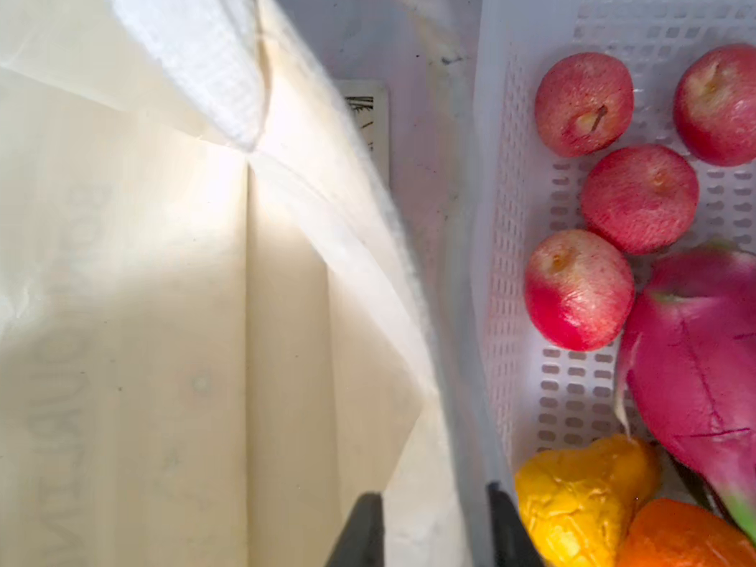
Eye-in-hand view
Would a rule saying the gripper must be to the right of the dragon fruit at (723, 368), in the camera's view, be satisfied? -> No.
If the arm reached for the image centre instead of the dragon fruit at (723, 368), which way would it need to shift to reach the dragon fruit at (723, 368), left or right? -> Right.
